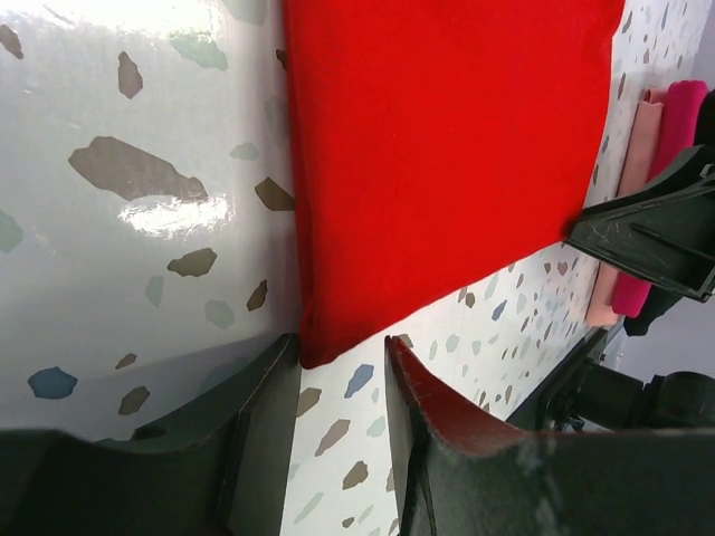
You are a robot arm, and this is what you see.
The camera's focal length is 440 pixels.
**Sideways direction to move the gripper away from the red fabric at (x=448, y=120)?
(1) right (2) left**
2

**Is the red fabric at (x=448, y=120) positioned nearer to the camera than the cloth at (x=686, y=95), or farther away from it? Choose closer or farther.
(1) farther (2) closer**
2

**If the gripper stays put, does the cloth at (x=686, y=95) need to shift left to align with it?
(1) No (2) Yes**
2

